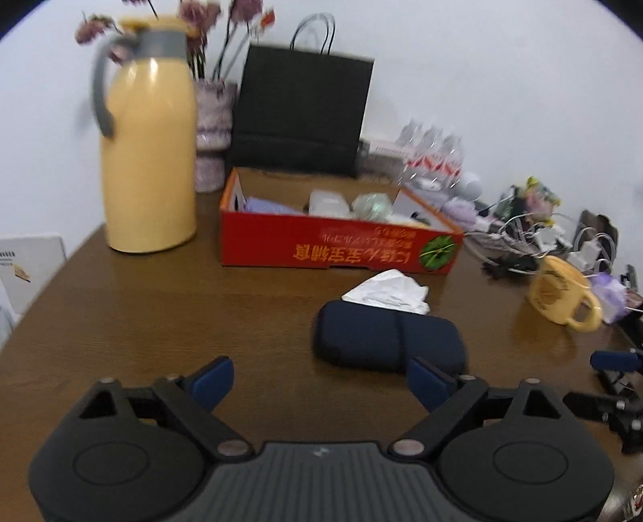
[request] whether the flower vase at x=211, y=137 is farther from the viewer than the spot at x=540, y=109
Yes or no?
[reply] no
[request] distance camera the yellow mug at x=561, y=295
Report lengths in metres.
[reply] 0.35 m
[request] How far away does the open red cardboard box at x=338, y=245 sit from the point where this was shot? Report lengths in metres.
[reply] 0.36 m
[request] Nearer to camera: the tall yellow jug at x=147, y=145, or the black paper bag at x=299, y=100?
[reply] the tall yellow jug
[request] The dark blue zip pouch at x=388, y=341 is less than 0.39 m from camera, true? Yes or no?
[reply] yes
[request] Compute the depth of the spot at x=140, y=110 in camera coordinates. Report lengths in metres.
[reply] 0.24 m
